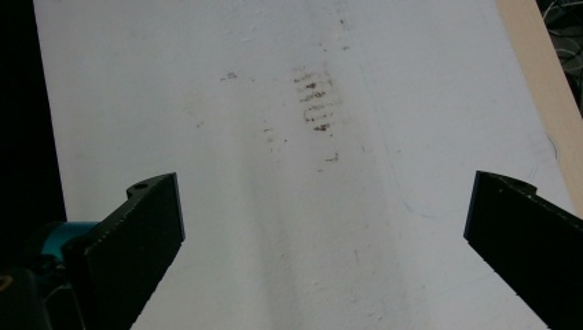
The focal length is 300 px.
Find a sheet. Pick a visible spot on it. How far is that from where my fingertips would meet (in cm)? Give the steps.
Where the fingertips would meet: at (314, 182), depth ≈ 11.2 cm
Sheet: at (275, 171), depth ≈ 28.8 cm
Ahead = object depth - fingertip depth = 28.8 - 11.2 = 17.6 cm
Right of the fingertips ≈ -2.4 cm
Down from the fingertips ≈ 0.0 cm
Total distance = √(ahead² + right² + down²) = √(17.6² + (-2.4)² + 0.0²) = 17.8 cm
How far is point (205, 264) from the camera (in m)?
0.264
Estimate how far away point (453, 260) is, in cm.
30.2
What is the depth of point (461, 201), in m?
0.315
